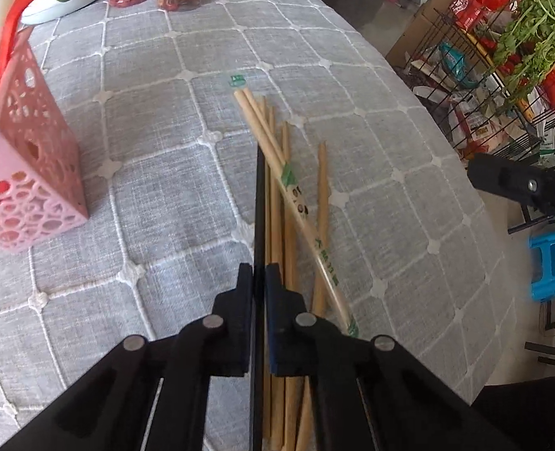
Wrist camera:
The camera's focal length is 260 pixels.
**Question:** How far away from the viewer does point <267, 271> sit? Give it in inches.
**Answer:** 4.2 inches.

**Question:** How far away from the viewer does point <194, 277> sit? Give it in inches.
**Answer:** 5.3 inches.

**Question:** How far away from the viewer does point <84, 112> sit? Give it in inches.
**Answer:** 5.4 inches.

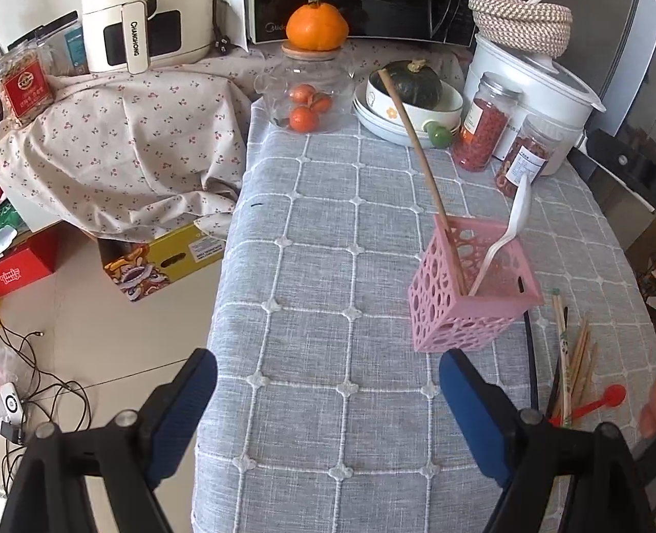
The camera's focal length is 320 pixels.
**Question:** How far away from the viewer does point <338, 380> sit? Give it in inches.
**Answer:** 9.6 inches.

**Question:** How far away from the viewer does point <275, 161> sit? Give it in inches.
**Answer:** 15.2 inches.

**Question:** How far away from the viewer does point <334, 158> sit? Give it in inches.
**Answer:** 15.6 inches.

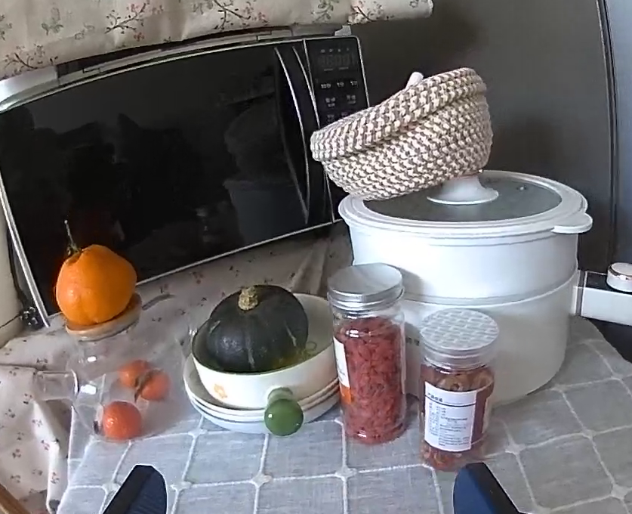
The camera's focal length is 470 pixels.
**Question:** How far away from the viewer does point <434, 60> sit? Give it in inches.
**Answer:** 26.6 inches.

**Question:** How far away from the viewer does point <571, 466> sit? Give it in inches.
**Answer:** 12.0 inches.

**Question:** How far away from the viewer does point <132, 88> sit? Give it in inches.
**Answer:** 17.7 inches.

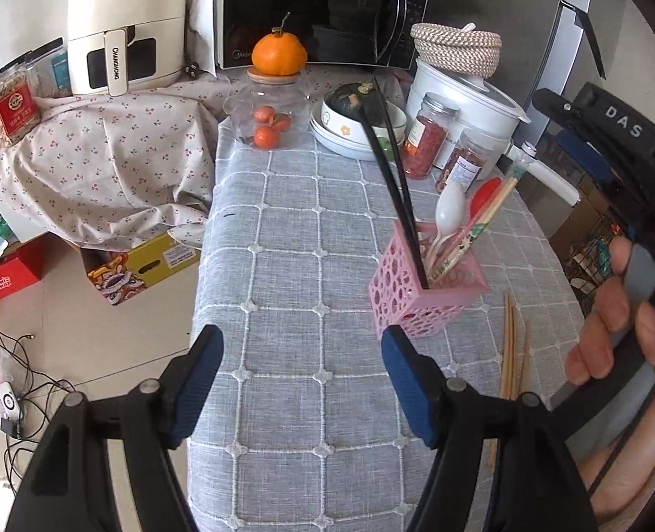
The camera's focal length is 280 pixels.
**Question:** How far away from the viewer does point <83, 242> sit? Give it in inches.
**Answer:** 15.7 inches.

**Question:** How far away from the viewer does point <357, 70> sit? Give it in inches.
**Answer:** 20.4 inches.

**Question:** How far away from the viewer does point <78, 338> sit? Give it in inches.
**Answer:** 17.5 inches.

